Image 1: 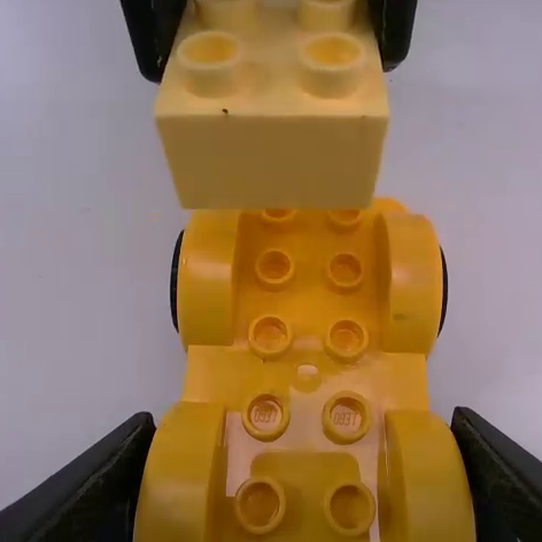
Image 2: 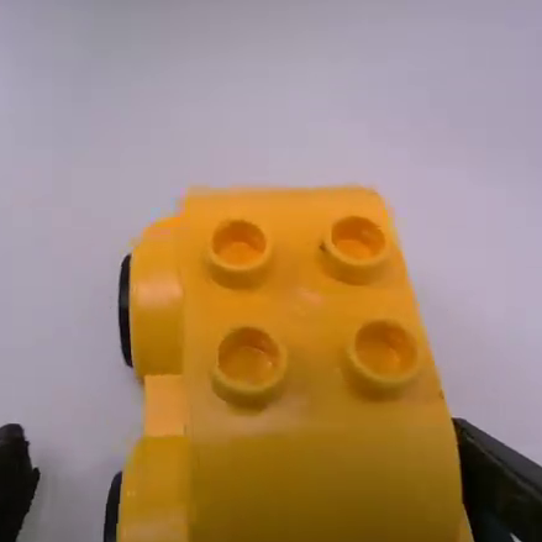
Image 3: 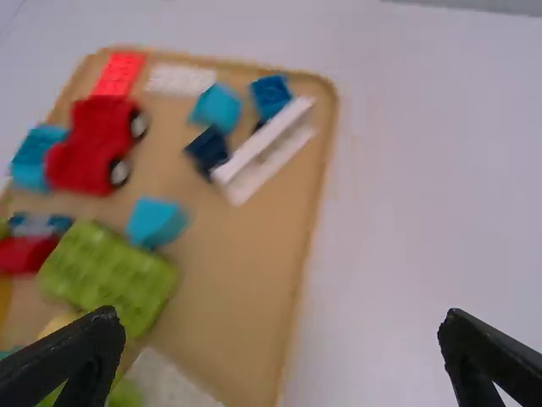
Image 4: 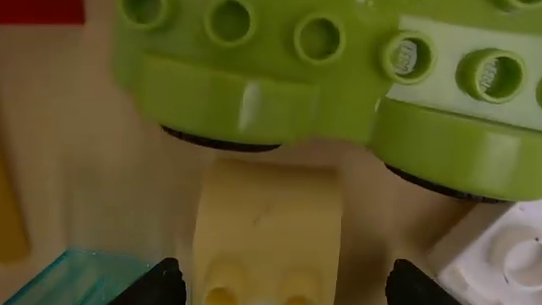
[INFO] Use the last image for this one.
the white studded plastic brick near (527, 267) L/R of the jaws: Right
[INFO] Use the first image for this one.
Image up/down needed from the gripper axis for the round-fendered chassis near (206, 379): Up
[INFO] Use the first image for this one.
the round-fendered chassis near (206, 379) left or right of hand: Left
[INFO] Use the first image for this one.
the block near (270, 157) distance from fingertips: 5.9 cm
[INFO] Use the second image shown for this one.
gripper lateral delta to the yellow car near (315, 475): 1.1 cm to the right
